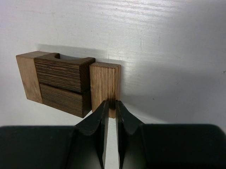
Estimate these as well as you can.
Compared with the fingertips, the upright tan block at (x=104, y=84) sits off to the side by 0.7 centimetres to the left.
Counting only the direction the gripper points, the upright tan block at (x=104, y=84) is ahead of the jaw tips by 0.9 centimetres.
